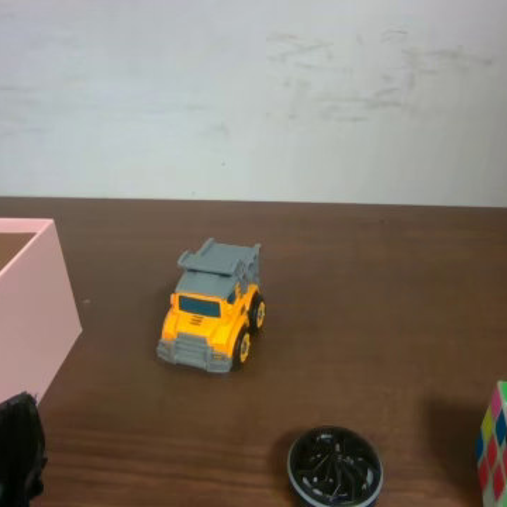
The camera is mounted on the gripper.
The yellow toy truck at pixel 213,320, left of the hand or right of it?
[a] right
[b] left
b
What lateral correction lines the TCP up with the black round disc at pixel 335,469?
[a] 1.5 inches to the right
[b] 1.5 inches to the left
a
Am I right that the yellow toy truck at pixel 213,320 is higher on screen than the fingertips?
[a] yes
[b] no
a
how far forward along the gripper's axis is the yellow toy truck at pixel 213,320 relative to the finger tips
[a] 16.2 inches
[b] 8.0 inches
b
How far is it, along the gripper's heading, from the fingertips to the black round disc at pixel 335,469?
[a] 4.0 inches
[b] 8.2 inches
a
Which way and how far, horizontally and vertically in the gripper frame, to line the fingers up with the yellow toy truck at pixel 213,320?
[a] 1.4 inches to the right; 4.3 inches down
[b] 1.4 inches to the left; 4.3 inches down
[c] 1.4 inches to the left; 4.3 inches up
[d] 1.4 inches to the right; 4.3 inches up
b
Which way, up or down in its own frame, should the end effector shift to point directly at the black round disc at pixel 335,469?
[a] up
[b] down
b
